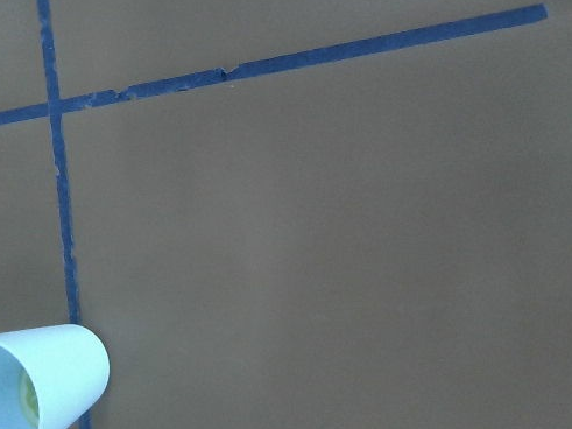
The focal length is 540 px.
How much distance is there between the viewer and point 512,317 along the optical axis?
308 mm

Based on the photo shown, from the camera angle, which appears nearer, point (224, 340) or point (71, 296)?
point (224, 340)

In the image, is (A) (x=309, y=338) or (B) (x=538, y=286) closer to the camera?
(B) (x=538, y=286)

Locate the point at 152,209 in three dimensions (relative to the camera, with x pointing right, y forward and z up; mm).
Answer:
(-89, 361, 4)

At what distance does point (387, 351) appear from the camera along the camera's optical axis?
0.326 metres

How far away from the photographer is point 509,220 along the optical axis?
0.308 metres

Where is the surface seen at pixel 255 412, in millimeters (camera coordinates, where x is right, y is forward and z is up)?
(-19, 346, -124)

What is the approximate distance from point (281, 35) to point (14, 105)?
0.201m

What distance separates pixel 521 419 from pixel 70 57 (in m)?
0.368

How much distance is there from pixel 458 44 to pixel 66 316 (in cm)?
31.2

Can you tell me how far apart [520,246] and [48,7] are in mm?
351

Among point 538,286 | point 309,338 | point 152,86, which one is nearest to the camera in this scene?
point 538,286

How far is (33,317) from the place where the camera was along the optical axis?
1.259ft

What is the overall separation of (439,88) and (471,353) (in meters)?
0.156

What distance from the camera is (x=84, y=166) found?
372 mm

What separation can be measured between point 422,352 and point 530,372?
2.35 inches

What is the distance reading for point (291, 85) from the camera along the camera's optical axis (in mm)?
336

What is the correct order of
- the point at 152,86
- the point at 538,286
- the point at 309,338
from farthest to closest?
1. the point at 152,86
2. the point at 309,338
3. the point at 538,286

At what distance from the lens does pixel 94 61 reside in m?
0.369

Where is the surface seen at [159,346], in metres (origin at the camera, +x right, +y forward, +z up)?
(-0.084, 0.361, -0.087)

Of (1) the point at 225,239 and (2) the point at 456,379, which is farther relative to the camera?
(1) the point at 225,239

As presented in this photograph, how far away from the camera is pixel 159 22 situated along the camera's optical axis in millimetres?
357

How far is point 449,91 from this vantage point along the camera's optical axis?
314 millimetres
